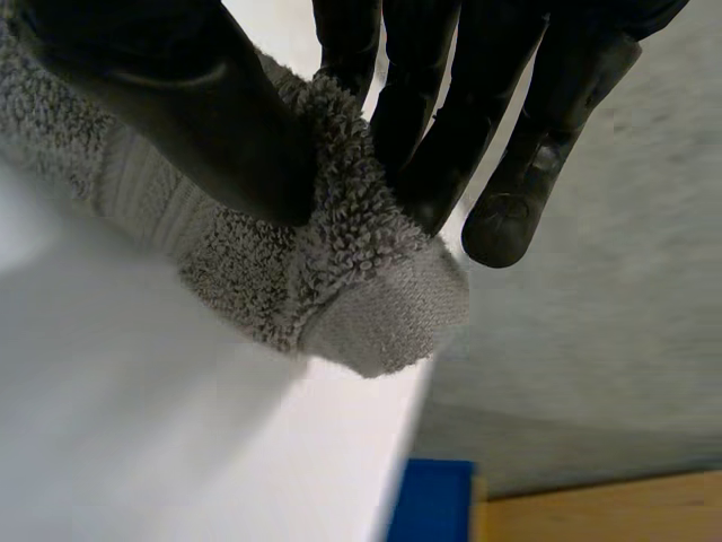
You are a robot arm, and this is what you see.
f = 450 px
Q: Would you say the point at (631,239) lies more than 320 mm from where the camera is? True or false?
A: true
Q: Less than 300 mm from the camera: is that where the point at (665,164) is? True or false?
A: false
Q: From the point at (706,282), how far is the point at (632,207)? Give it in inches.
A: 5.9 in
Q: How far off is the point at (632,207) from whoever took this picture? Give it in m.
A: 0.557 m
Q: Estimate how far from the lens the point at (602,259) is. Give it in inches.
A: 23.9 in
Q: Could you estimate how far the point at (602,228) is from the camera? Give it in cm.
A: 58.4 cm
